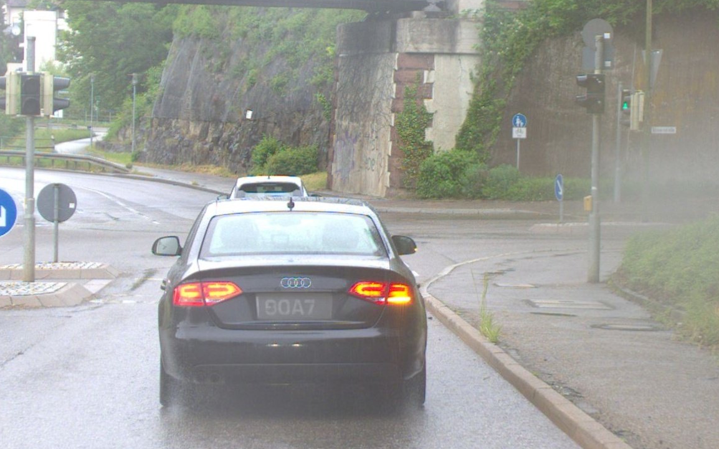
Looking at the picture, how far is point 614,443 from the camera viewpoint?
11.9 metres

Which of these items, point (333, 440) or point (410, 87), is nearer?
point (333, 440)

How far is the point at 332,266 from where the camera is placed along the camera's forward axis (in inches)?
512

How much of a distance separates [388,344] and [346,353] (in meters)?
0.27

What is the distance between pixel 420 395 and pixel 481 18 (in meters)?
51.7

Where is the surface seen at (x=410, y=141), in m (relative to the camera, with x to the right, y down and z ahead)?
(1.56, -2.53, 65.04)

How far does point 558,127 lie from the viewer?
63.1m

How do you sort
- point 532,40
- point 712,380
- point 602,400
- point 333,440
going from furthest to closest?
point 532,40 > point 712,380 > point 602,400 > point 333,440

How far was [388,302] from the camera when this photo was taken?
517 inches

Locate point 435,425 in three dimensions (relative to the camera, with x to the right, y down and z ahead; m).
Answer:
(0.48, 1.24, 13.29)

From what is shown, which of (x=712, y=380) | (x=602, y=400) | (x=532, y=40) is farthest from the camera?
(x=532, y=40)

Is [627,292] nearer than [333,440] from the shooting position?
No

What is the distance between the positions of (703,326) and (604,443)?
9.66 metres

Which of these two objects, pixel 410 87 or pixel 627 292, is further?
pixel 410 87

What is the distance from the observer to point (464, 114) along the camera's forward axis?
6434 cm

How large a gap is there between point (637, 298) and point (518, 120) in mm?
37365

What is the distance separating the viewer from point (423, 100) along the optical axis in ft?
210

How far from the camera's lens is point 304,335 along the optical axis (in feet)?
42.6

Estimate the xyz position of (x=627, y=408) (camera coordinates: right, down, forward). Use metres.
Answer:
(1.75, 1.20, 14.03)

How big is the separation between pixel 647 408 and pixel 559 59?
1964 inches

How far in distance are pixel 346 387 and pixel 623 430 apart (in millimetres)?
1713

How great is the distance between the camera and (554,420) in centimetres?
1396

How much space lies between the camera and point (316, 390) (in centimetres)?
1294
